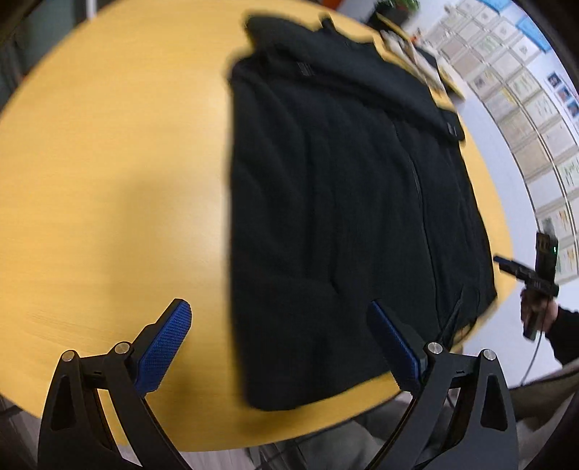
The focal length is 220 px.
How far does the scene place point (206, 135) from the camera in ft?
0.625

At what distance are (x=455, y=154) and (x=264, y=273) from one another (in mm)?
516

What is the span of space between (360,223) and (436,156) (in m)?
0.285

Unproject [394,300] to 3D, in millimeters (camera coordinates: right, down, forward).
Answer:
(118, 65, 212)

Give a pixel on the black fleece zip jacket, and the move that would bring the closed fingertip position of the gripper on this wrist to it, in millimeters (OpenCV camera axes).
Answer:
[344, 202], offset (60, -72, 85)

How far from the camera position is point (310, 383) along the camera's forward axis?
0.166 metres

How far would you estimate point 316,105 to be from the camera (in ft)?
0.797

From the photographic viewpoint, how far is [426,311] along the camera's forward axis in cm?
22.9

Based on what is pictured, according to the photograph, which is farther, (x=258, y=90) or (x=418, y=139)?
(x=418, y=139)

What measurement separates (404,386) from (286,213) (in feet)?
0.511

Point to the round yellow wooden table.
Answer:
(109, 180)

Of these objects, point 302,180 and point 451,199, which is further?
point 451,199

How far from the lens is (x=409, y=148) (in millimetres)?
299

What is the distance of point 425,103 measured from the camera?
1.113ft

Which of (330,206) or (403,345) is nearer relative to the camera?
(403,345)

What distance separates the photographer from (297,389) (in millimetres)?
161

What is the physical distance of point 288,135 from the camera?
212 millimetres

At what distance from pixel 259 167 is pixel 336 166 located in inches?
3.33

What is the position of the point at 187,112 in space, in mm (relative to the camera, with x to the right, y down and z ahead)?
(-102, -133, 191)
